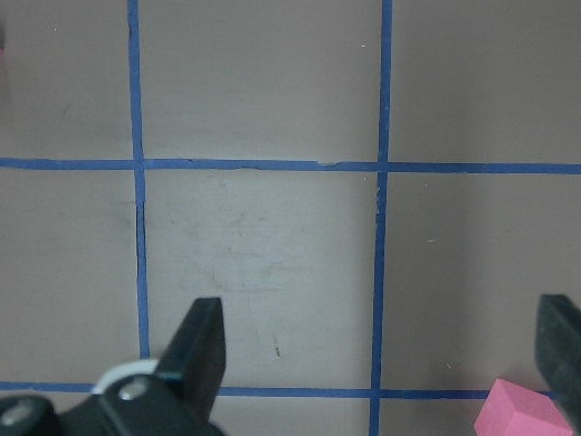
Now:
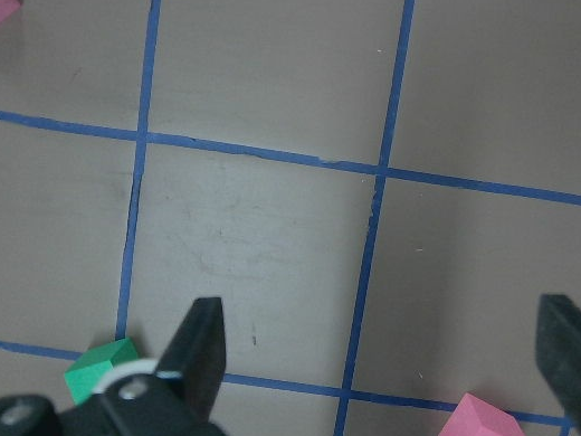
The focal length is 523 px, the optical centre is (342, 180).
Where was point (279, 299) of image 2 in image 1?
[297, 307]
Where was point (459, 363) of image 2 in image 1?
[487, 350]
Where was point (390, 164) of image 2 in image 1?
[390, 159]
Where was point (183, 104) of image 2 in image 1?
[175, 126]
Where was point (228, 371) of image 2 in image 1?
[256, 385]
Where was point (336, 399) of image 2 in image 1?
[367, 400]
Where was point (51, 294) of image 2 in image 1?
[73, 331]
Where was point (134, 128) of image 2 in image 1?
[130, 156]
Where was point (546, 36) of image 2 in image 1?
[532, 7]
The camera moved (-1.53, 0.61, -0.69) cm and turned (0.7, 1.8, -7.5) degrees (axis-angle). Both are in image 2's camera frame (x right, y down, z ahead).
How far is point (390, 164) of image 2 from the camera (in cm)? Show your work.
Same point in image 1: (390, 159)
Lens distortion: small
Corrected for the turn = (390, 159) rotated by (-0.7, -1.8, 7.5) degrees = (375, 171)
Parallax in x = 375 - 390 = -15 px
Pixels from centre = 375 - 342 = 33 px
Depth = (focal length * move right - pixels from centre * move ahead) / parallax = (523 * (-1.53) - 33 * (-0.69)) / (-15) = (-800.19 - (-22.77)) / (-15) = -777.42 / (-15) = 51.8 cm
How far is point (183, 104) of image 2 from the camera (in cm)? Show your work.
Same point in image 1: (175, 126)
Lens distortion: small
Corrected for the turn = (175, 126) rotated by (-0.7, -1.8, 7.5) degrees = (165, 109)
Parallax in x = 165 - 183 = -18 px
Pixels from centre = 165 - 342 = -177 px
Depth = (focal length * move right - pixels from centre * move ahead) / parallax = (523 * (-1.53) - (-177) * (-0.69)) / (-18) = (-800.19 - 122.13) / (-18) = -922.32 / (-18) = 51.2 cm
